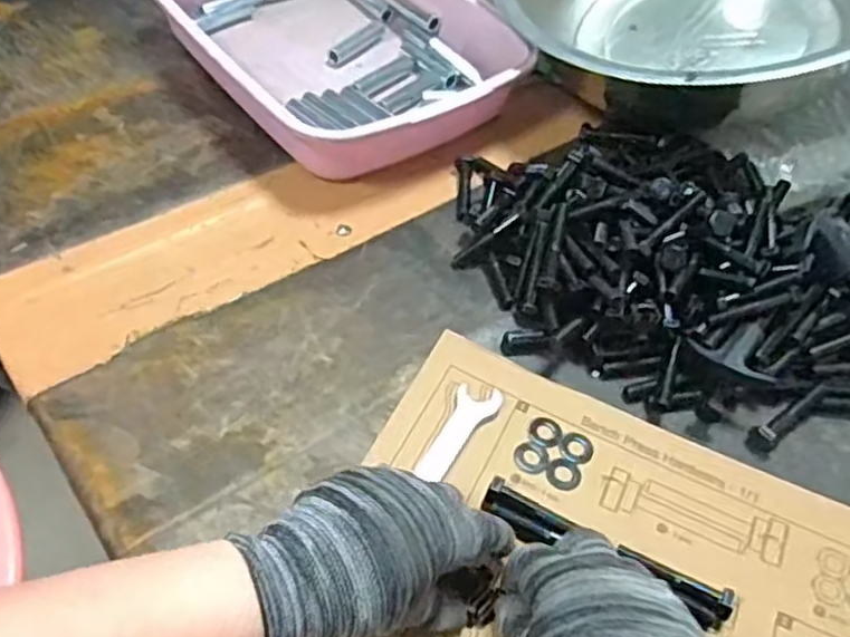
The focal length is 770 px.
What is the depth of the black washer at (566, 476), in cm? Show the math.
Edge pixels: (545, 474), (581, 474)
Actual span ≈ 2.1 cm
Span in pixels = 581 - 545 = 36 px
Distance = focal length · actual span / span in pixels = 770 · 2.1 / 36 = 44.9 cm
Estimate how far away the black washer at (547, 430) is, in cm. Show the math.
Edge pixels: (530, 423), (559, 441)
Actual span ≈ 2.0 cm
Span in pixels = √((559 - 530)² + (441 - 423)²) = 34 px
Distance = focal length · actual span / span in pixels = 770 · 2.0 / 34 = 45.3 cm
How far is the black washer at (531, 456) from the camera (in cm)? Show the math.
Edge pixels: (512, 458), (549, 458)
Actual span ≈ 2.1 cm
Span in pixels = 549 - 512 = 37 px
Distance = focal length · actual span / span in pixels = 770 · 2.1 / 37 = 43.7 cm
